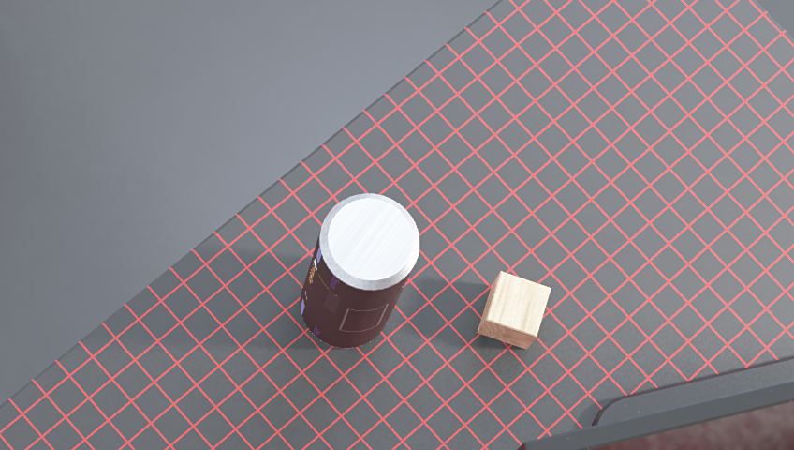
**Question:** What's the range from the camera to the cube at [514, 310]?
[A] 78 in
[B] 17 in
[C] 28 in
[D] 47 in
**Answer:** [D] 47 in

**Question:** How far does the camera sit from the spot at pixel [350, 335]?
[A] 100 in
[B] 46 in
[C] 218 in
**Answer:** [B] 46 in

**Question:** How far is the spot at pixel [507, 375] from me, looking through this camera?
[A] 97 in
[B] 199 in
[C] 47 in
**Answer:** [C] 47 in

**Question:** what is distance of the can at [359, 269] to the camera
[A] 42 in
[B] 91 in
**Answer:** [A] 42 in

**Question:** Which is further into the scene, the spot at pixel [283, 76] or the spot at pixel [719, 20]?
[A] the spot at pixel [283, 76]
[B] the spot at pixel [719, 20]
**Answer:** [A] the spot at pixel [283, 76]

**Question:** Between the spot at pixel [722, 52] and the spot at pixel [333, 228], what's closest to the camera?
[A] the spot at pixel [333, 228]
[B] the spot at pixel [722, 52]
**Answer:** [A] the spot at pixel [333, 228]

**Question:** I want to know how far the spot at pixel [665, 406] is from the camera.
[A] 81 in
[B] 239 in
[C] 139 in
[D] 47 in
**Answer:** [D] 47 in

